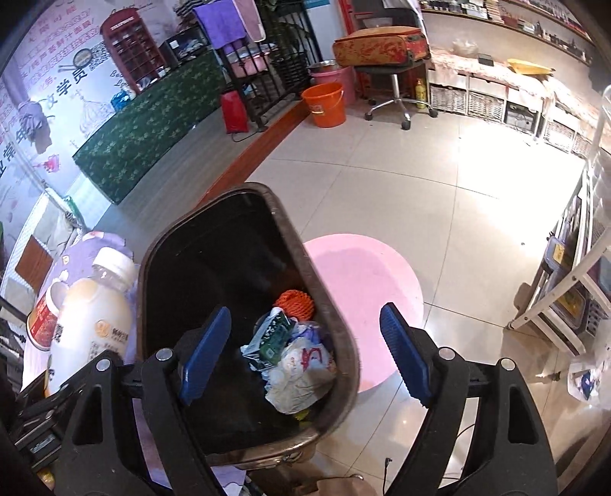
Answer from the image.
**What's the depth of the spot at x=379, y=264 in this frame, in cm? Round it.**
That's 51 cm.

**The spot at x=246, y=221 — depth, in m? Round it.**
Somewhere near 0.33 m.

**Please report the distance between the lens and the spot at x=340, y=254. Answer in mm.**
Its depth is about 557 mm.

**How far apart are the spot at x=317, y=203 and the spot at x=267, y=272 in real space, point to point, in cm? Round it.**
Around 74 cm, point to point.

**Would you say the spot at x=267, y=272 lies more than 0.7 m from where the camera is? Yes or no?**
no

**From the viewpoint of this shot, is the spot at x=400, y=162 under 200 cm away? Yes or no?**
yes

